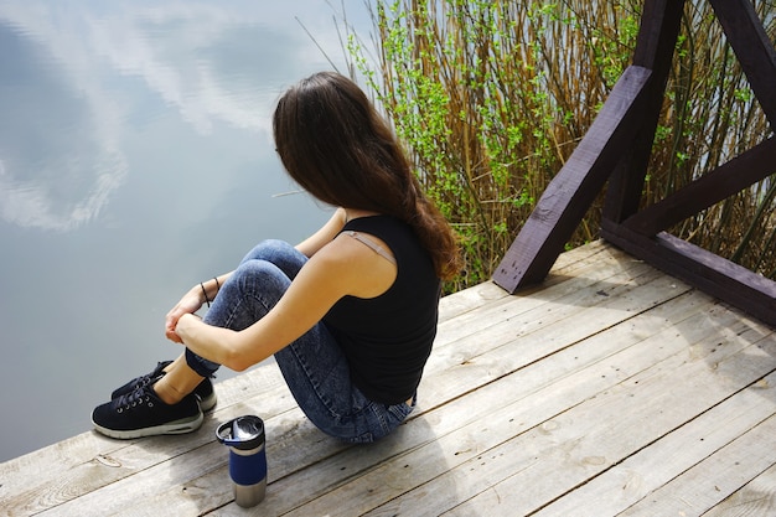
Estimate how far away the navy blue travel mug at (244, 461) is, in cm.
150.6
